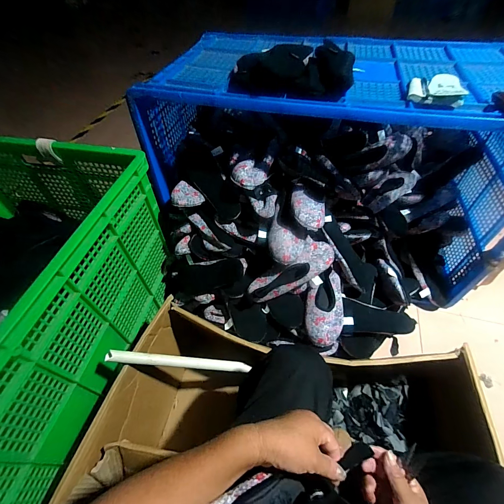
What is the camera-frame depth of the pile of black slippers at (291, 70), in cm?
67.2
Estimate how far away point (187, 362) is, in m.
0.651
